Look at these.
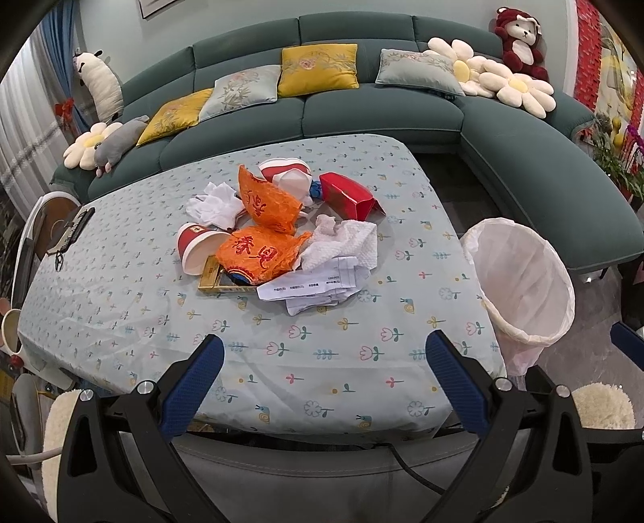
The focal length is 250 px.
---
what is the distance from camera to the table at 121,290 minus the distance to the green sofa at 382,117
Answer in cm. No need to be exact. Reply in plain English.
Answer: That's about -53 cm.
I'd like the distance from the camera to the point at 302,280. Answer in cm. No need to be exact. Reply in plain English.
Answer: It's roughly 27 cm from the lens.
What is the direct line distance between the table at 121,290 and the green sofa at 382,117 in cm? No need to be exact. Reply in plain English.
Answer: 102 cm
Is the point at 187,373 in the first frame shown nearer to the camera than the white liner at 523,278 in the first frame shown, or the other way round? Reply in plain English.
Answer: The point at 187,373 in the first frame shown.
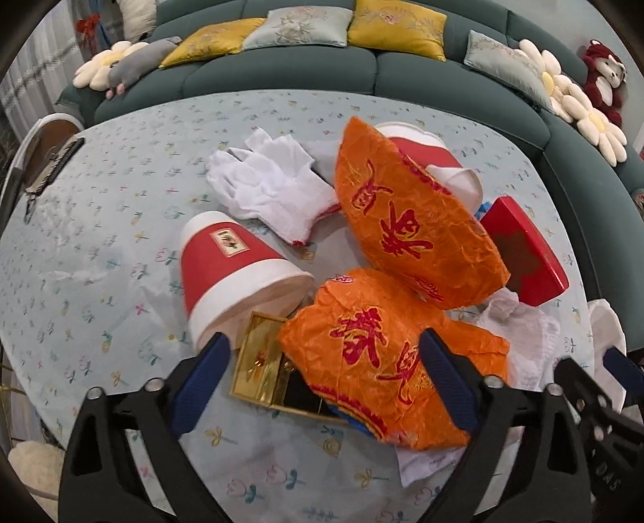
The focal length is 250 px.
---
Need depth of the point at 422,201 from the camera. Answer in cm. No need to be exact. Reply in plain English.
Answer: 12 cm, roughly.
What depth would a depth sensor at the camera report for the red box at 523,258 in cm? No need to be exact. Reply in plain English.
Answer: 15 cm.
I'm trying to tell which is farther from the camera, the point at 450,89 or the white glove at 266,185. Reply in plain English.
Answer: The point at 450,89 is deeper.
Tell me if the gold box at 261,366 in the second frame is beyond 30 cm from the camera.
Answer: no
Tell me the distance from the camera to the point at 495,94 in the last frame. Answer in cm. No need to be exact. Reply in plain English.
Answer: 57 cm or so.
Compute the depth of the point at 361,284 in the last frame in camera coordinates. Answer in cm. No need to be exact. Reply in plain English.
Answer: Its depth is about 14 cm.
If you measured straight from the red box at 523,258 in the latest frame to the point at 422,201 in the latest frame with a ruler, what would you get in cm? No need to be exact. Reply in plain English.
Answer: About 11 cm, straight-line.
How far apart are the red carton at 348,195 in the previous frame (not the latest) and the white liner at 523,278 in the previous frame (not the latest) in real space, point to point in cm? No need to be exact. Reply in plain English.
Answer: Somewhere around 42 cm.
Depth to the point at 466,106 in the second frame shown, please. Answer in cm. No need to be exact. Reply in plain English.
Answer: 59 cm from the camera.
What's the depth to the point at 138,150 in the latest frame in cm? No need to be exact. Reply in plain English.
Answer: Depth: 28 cm.
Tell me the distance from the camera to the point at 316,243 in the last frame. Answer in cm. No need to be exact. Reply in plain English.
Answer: Close to 19 cm.
